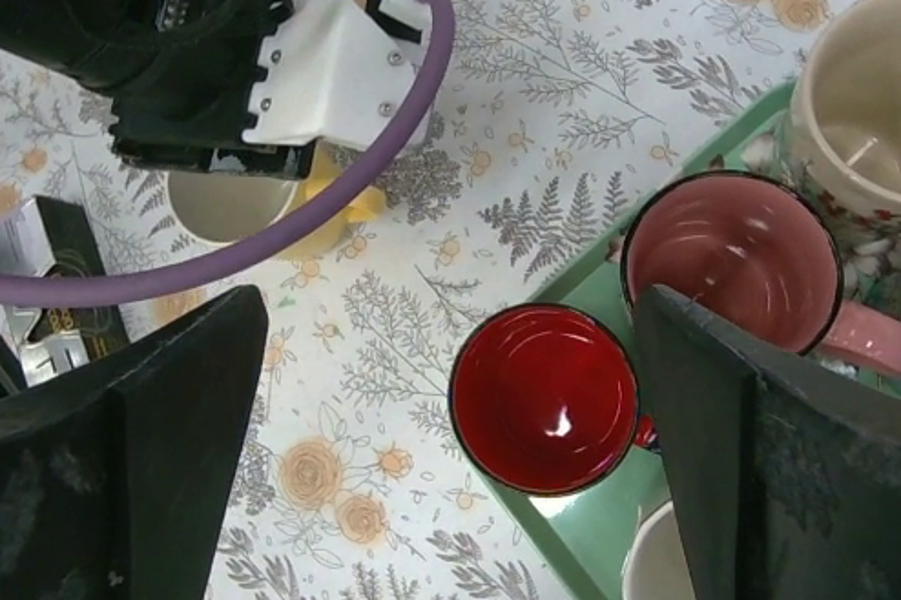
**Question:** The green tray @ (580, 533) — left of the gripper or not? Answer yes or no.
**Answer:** No.

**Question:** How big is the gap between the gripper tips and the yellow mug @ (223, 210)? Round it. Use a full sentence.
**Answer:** From the end effector fingertips to the yellow mug @ (223, 210) it is 29 centimeters.

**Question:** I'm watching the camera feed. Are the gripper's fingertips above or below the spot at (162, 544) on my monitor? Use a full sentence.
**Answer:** The gripper's fingertips appear above the spot at (162, 544) in the 2D image.

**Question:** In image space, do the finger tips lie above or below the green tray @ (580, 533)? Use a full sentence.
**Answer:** The finger tips appear above the green tray @ (580, 533) in the image.

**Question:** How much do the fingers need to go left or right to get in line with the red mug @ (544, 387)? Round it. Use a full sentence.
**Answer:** The left/right gap between the gripper fingers and the red mug @ (544, 387) measures 5 centimeters right.

